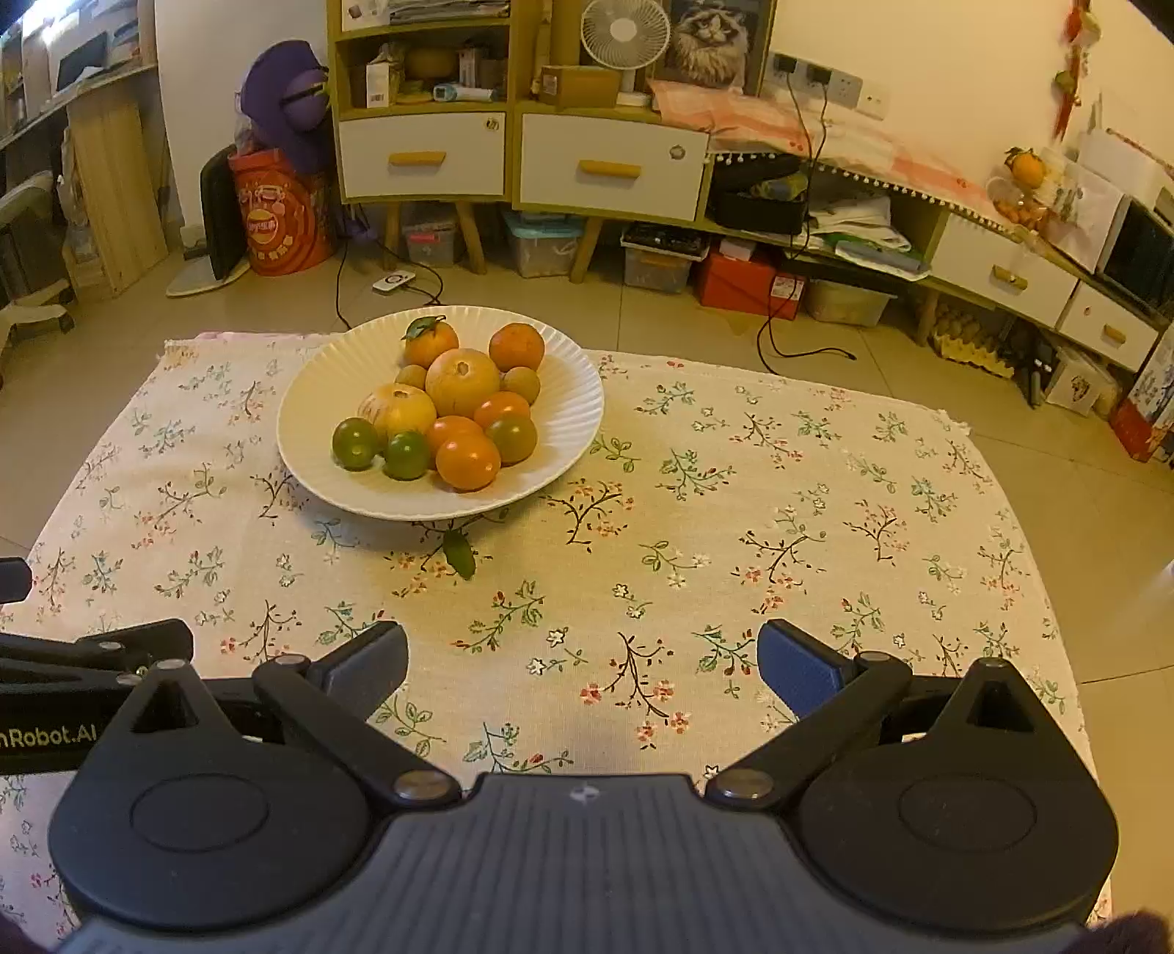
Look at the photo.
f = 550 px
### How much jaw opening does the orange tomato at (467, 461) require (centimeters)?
3.4 centimetres

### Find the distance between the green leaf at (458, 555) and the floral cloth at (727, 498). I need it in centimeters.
16.9 centimetres

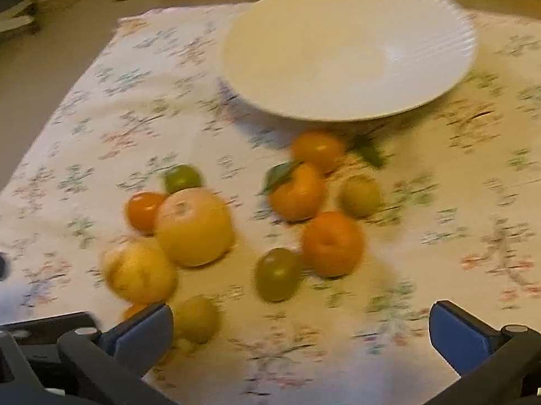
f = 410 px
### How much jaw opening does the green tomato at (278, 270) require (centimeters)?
2.8 centimetres

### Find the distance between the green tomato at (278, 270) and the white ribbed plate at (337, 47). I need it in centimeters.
22.4 centimetres

